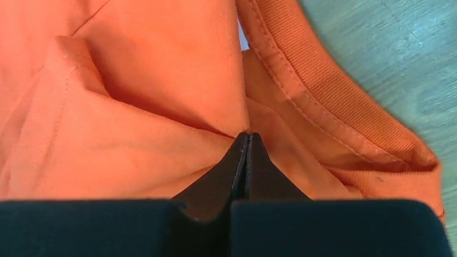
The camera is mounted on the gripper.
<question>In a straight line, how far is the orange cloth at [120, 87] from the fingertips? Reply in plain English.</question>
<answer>Distance from the fingertips to the orange cloth: 0.068 meters.</answer>
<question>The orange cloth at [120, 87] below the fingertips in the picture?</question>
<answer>No.</answer>
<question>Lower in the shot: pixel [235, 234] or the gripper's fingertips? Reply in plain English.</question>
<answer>Pixel [235, 234] is lower in the shot.</answer>
